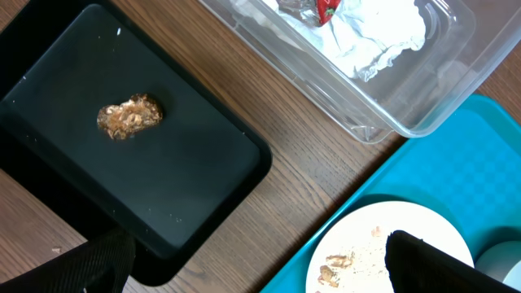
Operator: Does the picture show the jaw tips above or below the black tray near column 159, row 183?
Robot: The jaw tips appear below the black tray near column 159, row 183 in the picture.
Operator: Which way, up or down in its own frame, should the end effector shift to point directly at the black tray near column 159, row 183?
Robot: It's down.
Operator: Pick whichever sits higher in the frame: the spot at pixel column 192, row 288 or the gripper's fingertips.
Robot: In the frame, the gripper's fingertips appear higher than the spot at pixel column 192, row 288.
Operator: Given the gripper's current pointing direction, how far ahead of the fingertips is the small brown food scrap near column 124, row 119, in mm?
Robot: Something like 180mm.
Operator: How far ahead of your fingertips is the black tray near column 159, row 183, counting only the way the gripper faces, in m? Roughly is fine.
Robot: The black tray near column 159, row 183: 0.17m.
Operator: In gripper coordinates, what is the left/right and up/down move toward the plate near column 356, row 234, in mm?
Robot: You'd move 108mm right and 146mm down.
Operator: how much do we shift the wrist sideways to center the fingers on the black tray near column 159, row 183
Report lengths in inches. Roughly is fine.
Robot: Should be 4in left.
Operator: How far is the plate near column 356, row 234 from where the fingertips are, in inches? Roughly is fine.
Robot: 9in in a straight line.
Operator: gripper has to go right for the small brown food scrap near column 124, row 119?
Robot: No.
